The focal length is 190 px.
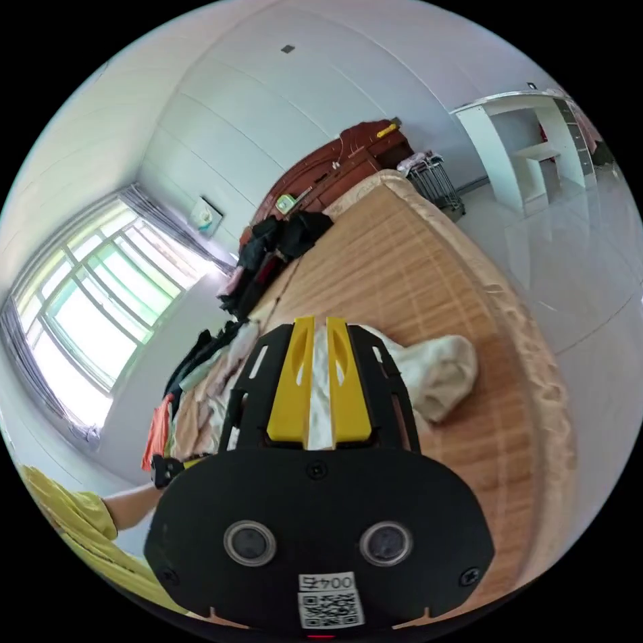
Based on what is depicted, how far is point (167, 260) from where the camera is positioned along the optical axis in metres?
1.860

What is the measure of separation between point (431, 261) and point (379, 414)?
1.140 ft

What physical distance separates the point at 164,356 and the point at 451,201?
296.4 centimetres

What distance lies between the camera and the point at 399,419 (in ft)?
0.207

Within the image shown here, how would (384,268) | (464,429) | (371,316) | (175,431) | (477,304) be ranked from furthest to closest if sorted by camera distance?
(175,431), (384,268), (371,316), (477,304), (464,429)

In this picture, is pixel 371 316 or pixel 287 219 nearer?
pixel 371 316

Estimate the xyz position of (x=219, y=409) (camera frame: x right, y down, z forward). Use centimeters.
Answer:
(-34.7, 29.6, 53.9)

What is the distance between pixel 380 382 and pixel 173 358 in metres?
2.143

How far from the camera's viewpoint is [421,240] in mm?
380

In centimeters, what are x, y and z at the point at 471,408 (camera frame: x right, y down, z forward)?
(15.2, 8.6, 14.0)

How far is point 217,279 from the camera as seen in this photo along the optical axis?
7.243ft

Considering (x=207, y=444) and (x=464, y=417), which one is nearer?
(x=464, y=417)

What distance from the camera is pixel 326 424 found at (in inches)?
9.97

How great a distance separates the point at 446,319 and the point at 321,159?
172.7 cm

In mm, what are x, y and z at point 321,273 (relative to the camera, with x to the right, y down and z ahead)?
(1, -186, 721)

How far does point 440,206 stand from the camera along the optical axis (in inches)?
48.14

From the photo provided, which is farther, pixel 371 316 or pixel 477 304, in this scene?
pixel 371 316

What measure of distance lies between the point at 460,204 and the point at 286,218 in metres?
1.480

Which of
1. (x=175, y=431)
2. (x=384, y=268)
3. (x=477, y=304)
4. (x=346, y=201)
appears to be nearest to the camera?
(x=477, y=304)

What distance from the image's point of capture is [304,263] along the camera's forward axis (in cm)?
106.0

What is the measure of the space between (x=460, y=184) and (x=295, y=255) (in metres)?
1.705

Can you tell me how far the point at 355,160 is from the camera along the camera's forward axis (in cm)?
114.0

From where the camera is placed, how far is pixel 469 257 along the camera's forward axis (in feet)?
0.829
